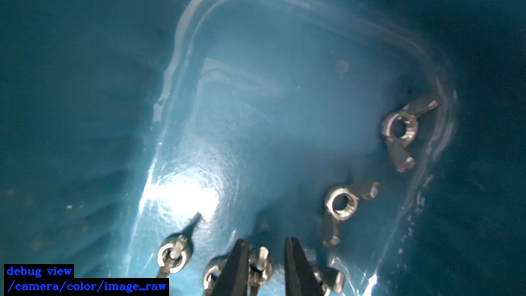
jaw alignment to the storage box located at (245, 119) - 0.5 centimetres to the left, then 5.1 centimetres up.
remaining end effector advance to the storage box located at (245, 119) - 3.5 centimetres.
